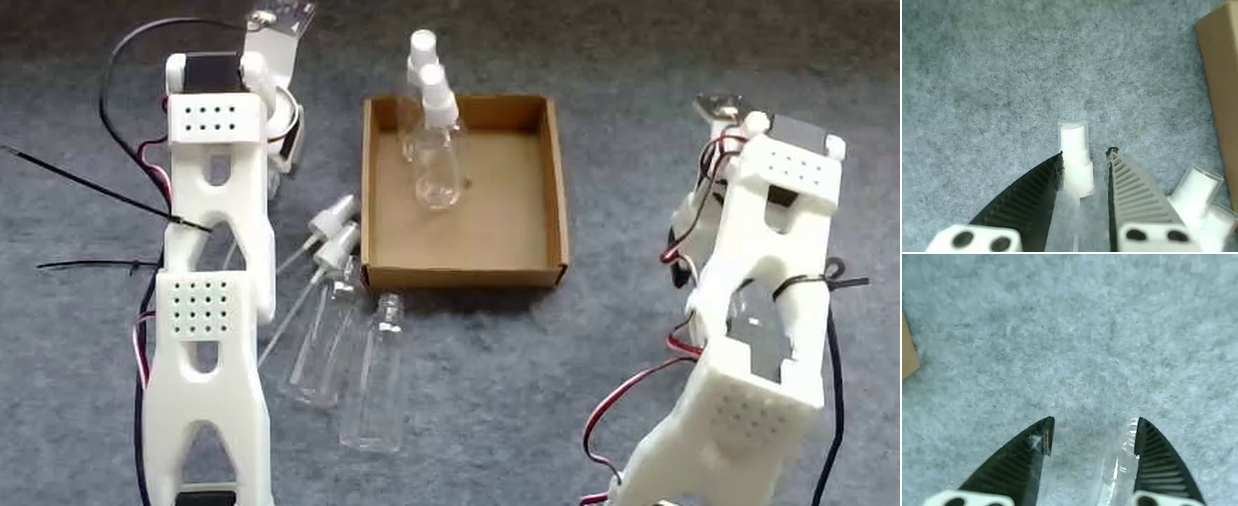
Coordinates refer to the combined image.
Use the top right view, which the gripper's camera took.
depth from camera for pixel [1111, 123]
Answer in millimeters. Just the number.

143

Verify: pixel [1177, 200] has smaller depth from the camera than pixel [1009, 196].

nope

Estimate, in the real 3D scene, the distance from pixel [1075, 23] to the box wall at pixel [1220, 79]. Answer in millimeters. Just the number.

79

Determine the distance from pixel [1111, 123] to pixel [1073, 160]. Answer in millimeters. Just the number.

33

Of pixel [1073, 160] and pixel [1028, 231], which lies nearer to the camera?

pixel [1028, 231]

Which sits in front relative to the camera, the box wall at pixel [1220, 79] or pixel [1075, 23]?

box wall at pixel [1220, 79]

Let me know the depth of pixel [1057, 161]. Answer in millimeters. Just the number.

125

